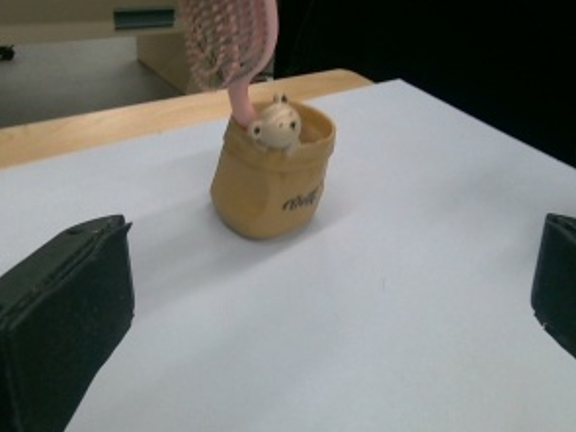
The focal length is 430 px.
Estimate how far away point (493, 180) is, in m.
0.45
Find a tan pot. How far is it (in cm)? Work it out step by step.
Location: (268, 182)
Endpoints: (221, 156), (323, 183)
Size in pixels = sqrt((323 - 221)**2 + (183 - 156)**2) = 106 px
Actual size ~ 7.4 cm
Distance = focal length * actual size / size in pixels = 430 * 7.4 / 106 = 30.0 cm
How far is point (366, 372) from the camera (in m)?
0.24
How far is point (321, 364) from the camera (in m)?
0.24
